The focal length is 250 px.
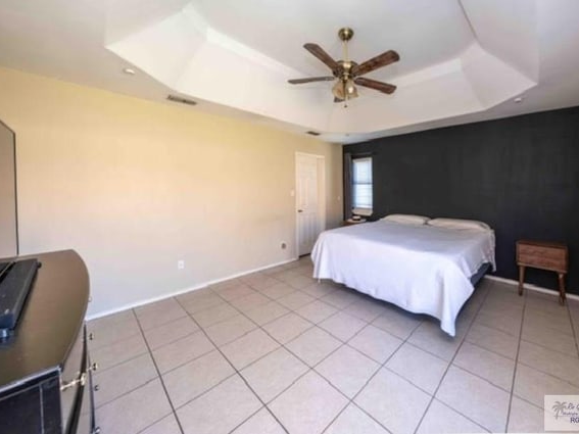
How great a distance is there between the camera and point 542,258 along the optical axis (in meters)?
2.92

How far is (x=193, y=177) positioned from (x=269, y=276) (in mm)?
1855

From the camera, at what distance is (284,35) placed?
97.2 inches

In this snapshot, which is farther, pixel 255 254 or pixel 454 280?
pixel 255 254

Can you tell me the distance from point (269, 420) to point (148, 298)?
7.60 feet

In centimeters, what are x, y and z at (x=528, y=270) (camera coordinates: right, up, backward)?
(327, -73, -333)

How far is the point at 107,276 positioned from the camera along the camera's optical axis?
9.62ft

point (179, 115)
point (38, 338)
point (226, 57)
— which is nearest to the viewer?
point (38, 338)

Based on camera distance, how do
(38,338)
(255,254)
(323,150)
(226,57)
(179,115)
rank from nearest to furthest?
1. (38,338)
2. (226,57)
3. (179,115)
4. (255,254)
5. (323,150)

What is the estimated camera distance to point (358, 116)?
4.16 m

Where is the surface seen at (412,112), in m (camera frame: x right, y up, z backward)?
(1.80, 1.52, -3.63)

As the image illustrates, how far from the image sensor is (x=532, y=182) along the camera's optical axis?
3.27m

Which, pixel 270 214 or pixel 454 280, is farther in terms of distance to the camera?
pixel 270 214

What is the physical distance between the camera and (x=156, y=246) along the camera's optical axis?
3.26 m

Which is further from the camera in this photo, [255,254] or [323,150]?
[323,150]

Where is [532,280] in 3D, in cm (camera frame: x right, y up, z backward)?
(328, -86, -328)

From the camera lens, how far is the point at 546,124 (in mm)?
3117

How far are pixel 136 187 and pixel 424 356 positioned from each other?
343 cm

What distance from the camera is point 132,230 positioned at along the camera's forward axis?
10.1 feet

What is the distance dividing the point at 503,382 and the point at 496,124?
134 inches

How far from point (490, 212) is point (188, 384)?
4315 millimetres

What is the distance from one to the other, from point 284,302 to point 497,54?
11.0ft

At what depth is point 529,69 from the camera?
7.23ft
